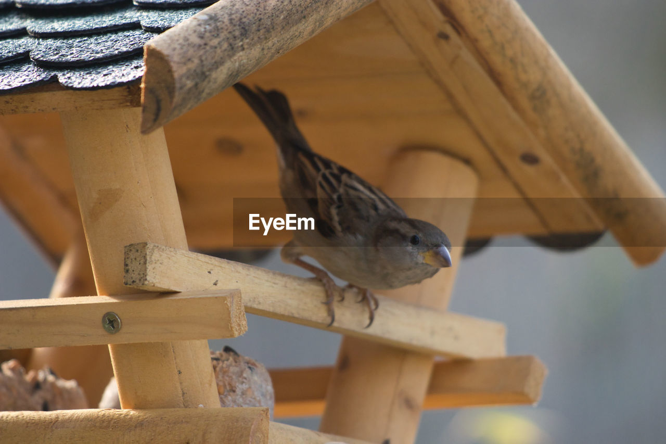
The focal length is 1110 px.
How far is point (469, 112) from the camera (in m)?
0.633
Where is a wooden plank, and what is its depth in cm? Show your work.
Location: (311, 306)
Edge pixels: (127, 258), (503, 346)
Size in the image = sqrt((503 - 127)^2 + (346 - 258)^2) = 386 px
Physical size: about 18.7 cm
Depth = focal length * physical size / size in the image = 1110 * 18.7 / 386 = 53.8 cm
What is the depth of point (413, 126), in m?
0.656
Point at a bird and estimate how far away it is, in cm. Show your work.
Location: (344, 216)
Edge pixels: (233, 85), (406, 284)
Size in the image = sqrt((406 - 233)^2 + (284 - 85)^2) = 264 px
Physical size: about 14.0 cm
Depth = focal length * physical size / size in the image = 1110 * 14.0 / 264 = 58.9 cm
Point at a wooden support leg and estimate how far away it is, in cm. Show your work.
Location: (125, 220)
Edge pixels: (103, 111), (173, 406)
Size in the image = sqrt((173 - 103)^2 + (406 - 111)^2) = 303 px
Physical size: about 12.8 cm
Depth = focal length * physical size / size in the image = 1110 * 12.8 / 303 = 46.9 cm
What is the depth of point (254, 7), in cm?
42.8
